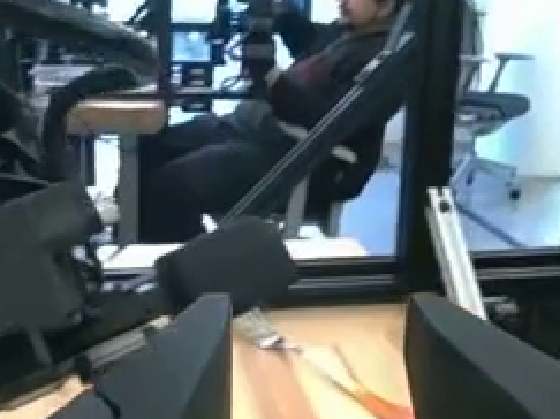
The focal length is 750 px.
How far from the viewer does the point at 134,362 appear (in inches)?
3.19

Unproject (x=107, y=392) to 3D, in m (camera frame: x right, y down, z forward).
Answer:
(-0.017, 0.018, 0.074)

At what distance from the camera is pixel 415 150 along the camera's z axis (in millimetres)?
650

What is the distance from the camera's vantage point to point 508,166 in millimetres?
3951

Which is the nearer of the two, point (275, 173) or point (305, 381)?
point (305, 381)

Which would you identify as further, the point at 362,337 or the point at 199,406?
the point at 362,337

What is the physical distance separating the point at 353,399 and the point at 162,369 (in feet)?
1.514

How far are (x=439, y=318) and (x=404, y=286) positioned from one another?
60.2 cm

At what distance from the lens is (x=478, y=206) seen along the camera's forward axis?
12.114ft

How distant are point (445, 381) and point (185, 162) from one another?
75.97 inches

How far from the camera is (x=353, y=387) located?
21.03 inches

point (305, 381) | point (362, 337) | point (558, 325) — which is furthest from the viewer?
point (558, 325)

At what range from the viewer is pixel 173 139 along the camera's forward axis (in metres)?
2.054

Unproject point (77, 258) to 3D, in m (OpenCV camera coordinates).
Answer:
(-0.057, 0.014, 0.209)

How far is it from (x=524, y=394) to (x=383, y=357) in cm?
52.3

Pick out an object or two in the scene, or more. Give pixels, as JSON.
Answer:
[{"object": "person", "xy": [337, 33]}]

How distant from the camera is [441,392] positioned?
0.300 ft

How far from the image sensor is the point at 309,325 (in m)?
0.636
